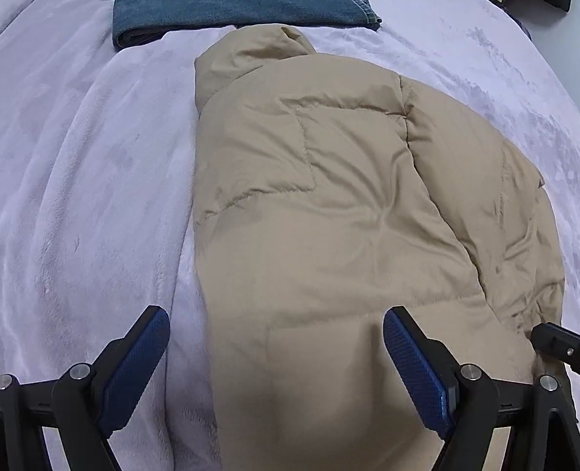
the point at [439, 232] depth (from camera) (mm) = 150
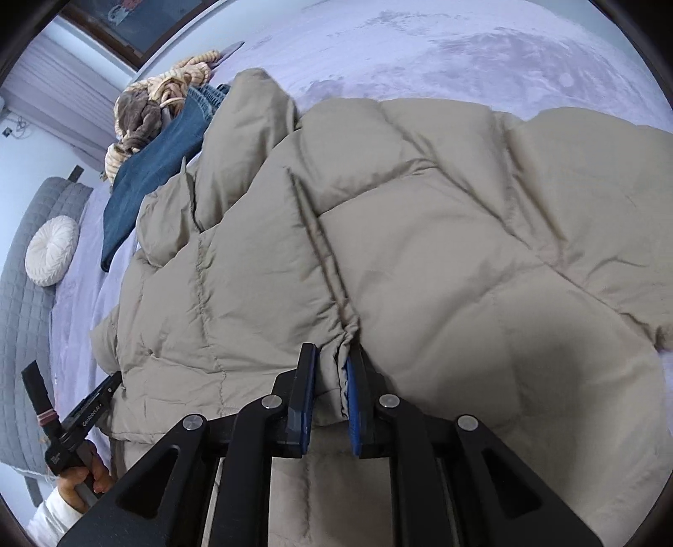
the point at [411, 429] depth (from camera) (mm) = 67
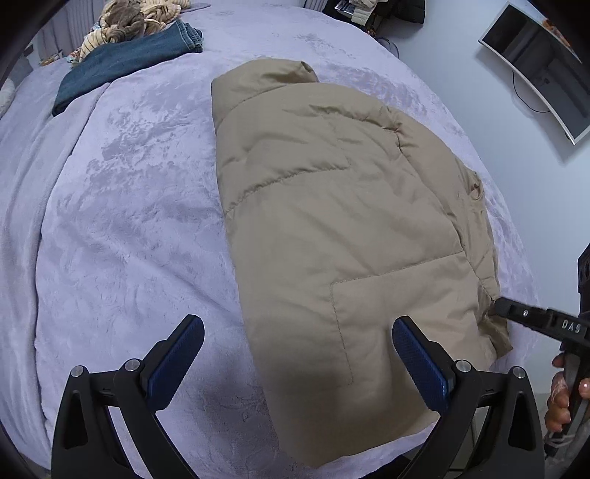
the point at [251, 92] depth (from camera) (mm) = 181
